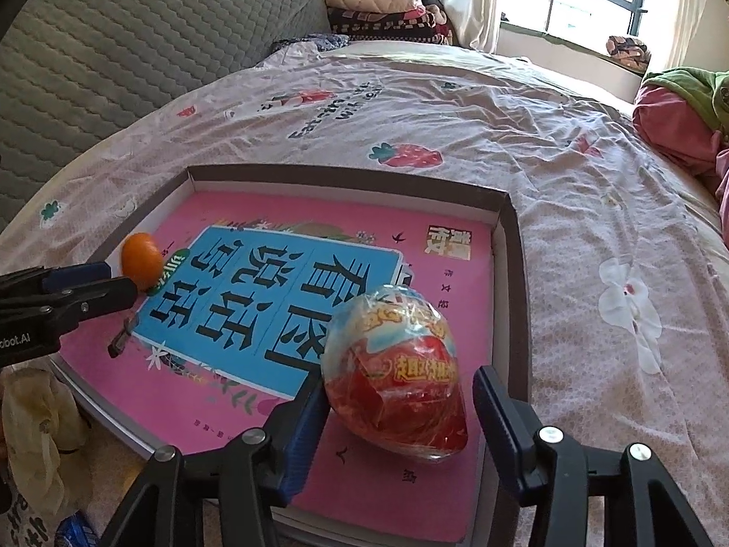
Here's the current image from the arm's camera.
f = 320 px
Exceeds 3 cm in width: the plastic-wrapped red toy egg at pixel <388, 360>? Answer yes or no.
Yes
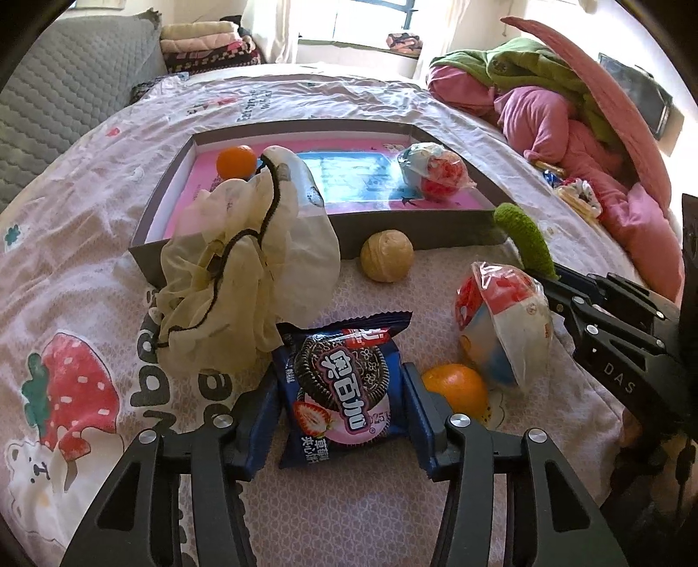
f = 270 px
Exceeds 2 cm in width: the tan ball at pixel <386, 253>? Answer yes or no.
Yes
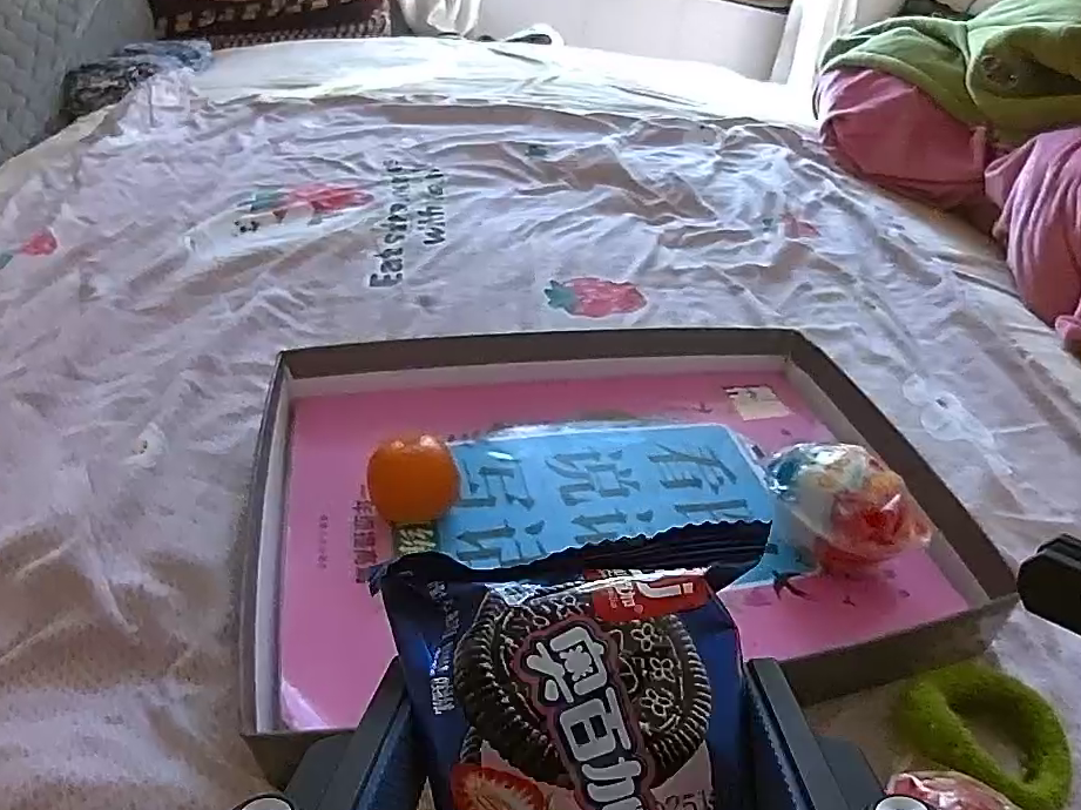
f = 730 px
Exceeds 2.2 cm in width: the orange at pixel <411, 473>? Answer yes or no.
Yes
